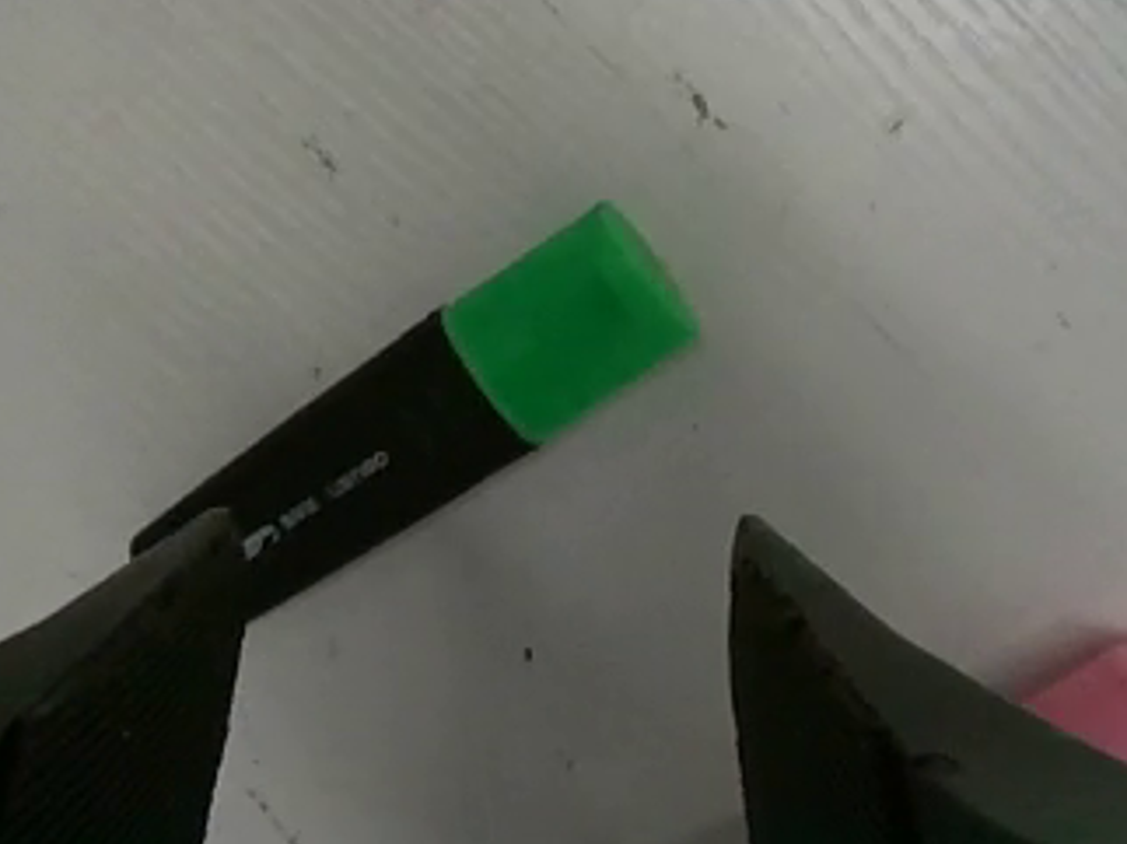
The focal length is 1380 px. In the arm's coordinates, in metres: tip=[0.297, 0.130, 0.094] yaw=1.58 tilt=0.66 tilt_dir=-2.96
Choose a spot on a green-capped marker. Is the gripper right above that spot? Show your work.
Green-capped marker: at (526, 351)
Going straight down, the gripper lands at: (557, 389)
Error right in the picture ≈ -0.005 m
Error up in the picture ≈ 0.006 m
Picture right, in the arm's axes = (cos(yaw), sin(yaw)) = (cos(1.58), sin(1.58)) = (-0.009, 1.000)
Picture up, in the arm's axes = (-sin(yaw), cos(yaw)) = (-1.000, -0.009)
Move = error right × picture right + error up × picture up = -0.005 × (-0.009, 1.000) + 0.006 × (-1.000, -0.009) = (-0.006, -0.005) m
New position = tip + move = (0.297, 0.130) + (-0.006, -0.005) = (0.291, 0.125) m
Distance to move = √((-0.006)² + (-0.005)²) = 0.008 m
Lined up (within 0.02 m)? 0.008 < 0.02, so yes
